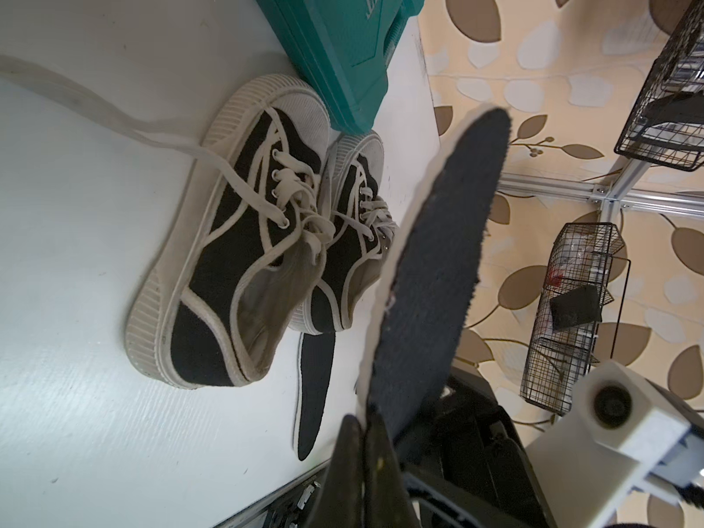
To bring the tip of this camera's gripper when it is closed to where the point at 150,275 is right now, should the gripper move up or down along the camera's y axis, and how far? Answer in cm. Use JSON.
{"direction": "up", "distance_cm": 4.3}

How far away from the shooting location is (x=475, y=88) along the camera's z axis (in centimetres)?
58.0

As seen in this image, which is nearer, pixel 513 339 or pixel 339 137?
pixel 339 137

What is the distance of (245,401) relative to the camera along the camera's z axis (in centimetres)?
32.6

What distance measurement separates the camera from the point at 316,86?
270mm

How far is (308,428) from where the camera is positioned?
0.449m

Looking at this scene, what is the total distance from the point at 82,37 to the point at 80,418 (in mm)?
206

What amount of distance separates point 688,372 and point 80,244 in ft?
3.124

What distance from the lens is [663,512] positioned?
0.548 metres

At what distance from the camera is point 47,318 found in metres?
0.169

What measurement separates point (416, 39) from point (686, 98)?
1.187 ft

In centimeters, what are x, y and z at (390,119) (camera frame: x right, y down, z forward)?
(6.3, -21.7, 47.0)

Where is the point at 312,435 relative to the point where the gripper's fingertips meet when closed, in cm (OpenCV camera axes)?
(-6.6, 20.3, 37.1)

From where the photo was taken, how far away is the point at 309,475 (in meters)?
0.510

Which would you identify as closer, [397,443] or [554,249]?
[397,443]

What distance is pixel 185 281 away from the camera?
0.189 metres

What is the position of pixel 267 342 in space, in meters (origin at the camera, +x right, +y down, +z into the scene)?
(-0.064, 0.056, 0.227)

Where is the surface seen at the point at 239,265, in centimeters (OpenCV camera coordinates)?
(-7.1, 0.1, 19.0)

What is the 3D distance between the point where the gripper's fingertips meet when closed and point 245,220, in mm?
148

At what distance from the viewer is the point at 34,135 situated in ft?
0.486

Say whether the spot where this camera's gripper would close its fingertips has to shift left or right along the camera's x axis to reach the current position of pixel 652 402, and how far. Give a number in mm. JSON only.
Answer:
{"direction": "right", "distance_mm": 146}

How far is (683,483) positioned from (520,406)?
59.7 cm

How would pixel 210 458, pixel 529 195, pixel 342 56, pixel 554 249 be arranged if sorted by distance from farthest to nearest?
pixel 529 195, pixel 554 249, pixel 210 458, pixel 342 56

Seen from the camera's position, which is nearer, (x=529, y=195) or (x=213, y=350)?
(x=213, y=350)

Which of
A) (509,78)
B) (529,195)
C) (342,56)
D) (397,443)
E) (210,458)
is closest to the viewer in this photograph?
(397,443)

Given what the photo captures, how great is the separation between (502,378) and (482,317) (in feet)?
0.469

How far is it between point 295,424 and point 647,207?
34.35 inches
